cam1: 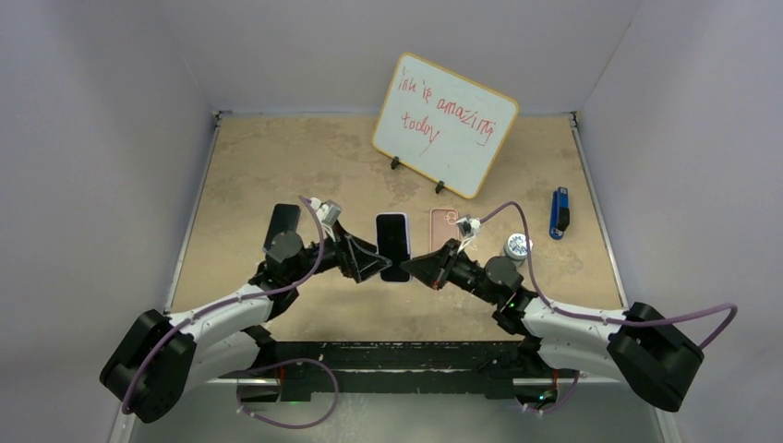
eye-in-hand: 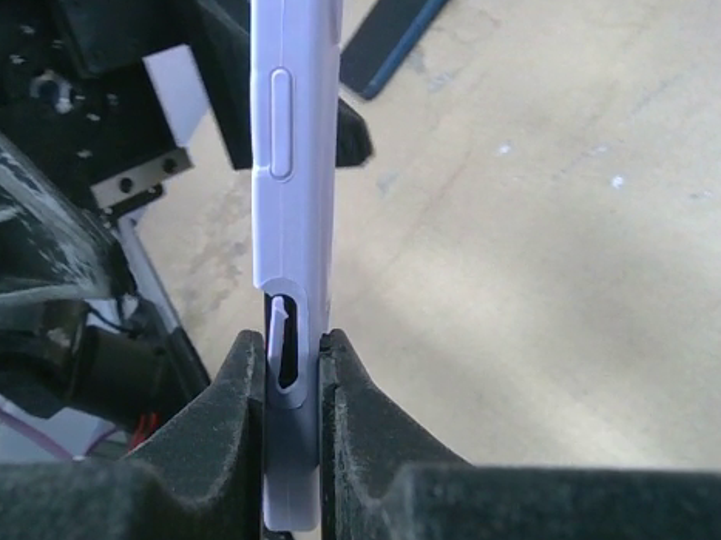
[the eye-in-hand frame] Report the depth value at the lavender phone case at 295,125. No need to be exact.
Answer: 110mm.
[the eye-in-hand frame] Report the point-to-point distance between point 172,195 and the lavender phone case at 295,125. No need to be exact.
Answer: 577mm.
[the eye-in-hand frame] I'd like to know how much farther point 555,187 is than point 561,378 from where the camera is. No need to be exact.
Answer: 43mm.
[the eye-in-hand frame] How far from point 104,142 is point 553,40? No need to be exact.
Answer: 241mm.
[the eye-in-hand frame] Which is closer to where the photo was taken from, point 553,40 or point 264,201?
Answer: Point 264,201.
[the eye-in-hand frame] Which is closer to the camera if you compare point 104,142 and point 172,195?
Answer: Point 104,142.
